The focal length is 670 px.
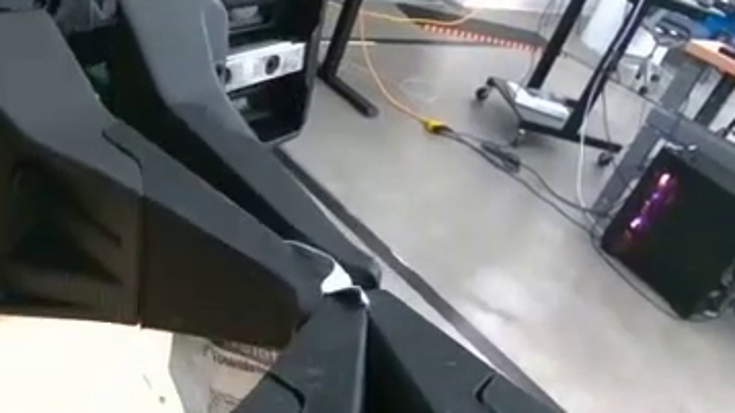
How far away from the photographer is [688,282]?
103.53 inches

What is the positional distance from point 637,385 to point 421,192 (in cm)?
104.6

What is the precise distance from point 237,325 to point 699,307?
2811 millimetres

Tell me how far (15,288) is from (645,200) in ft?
9.474

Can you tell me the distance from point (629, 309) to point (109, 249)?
104.52 inches

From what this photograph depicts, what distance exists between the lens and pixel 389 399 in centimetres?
8.3

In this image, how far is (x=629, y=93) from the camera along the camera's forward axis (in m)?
3.844

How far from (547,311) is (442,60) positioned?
7.423ft

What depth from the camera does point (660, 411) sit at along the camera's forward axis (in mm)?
2098

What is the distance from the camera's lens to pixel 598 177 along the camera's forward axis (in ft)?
11.136

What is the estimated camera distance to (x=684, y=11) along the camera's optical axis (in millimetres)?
3213

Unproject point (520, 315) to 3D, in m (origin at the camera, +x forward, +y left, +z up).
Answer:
(2.268, -0.500, -0.361)

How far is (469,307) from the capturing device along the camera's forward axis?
2193mm

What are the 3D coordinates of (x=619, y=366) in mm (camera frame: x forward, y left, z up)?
(2224, -801, -515)

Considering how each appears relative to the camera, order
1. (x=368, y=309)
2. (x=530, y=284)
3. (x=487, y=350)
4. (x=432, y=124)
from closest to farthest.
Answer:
(x=368, y=309) < (x=487, y=350) < (x=530, y=284) < (x=432, y=124)

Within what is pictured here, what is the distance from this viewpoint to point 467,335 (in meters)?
2.068

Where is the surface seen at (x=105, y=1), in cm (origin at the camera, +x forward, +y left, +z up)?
(14.0, 5.7, 4.5)

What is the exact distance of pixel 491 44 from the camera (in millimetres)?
4874

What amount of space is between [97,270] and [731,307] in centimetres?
312.6

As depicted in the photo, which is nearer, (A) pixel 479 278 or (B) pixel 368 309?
(B) pixel 368 309

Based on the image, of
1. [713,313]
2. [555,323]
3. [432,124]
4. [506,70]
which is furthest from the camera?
[506,70]

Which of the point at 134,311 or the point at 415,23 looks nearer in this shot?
the point at 134,311

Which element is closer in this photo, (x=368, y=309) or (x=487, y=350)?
(x=368, y=309)
